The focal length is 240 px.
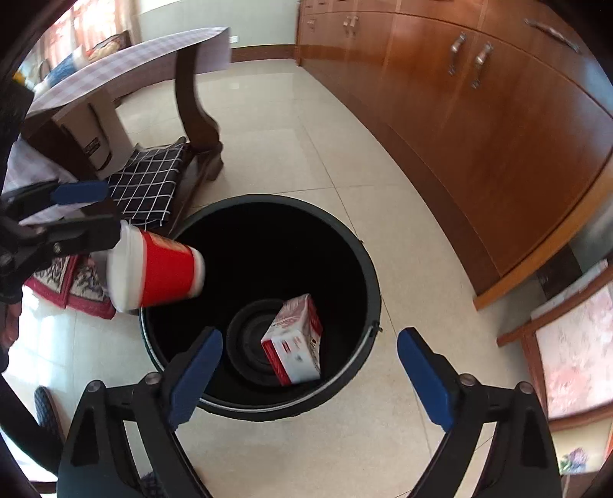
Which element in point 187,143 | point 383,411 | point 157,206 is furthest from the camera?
point 187,143

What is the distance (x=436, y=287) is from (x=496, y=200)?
254 millimetres

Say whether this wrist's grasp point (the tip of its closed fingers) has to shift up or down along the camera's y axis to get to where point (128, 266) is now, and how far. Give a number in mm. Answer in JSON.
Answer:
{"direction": "up", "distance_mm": 35}

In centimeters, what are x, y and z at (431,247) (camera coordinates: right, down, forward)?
(33.0, -4.5, 57.0)

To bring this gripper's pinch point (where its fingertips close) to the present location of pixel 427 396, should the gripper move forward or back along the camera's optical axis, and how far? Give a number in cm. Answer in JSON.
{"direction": "back", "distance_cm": 5.7}

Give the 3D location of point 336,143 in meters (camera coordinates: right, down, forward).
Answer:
(0.102, -0.450, 0.795)

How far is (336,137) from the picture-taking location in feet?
2.693

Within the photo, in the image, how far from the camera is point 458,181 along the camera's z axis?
1.609 feet

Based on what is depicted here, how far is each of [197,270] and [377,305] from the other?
0.171 metres

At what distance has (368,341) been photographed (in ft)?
0.626

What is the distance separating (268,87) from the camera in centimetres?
116.7

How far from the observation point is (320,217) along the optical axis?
0.858ft

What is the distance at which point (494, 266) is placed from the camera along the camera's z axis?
0.424 metres

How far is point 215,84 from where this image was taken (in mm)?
1259

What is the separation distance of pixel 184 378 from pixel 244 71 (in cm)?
227.9

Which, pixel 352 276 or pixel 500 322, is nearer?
pixel 352 276

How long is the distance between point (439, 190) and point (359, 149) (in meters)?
0.351

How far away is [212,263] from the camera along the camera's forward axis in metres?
0.315

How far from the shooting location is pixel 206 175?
53.9cm

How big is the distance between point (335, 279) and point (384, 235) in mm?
327

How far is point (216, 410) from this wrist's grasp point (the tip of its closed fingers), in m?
0.113

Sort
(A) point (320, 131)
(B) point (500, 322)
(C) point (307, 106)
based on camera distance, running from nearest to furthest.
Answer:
(B) point (500, 322) < (A) point (320, 131) < (C) point (307, 106)

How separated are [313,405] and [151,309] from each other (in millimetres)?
179

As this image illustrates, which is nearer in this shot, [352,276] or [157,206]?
[352,276]

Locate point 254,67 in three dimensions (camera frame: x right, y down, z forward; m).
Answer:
(-0.510, -1.836, 1.575)

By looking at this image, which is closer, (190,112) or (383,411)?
(383,411)

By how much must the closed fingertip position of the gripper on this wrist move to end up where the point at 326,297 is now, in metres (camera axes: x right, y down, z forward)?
(0.024, 0.013, 0.218)
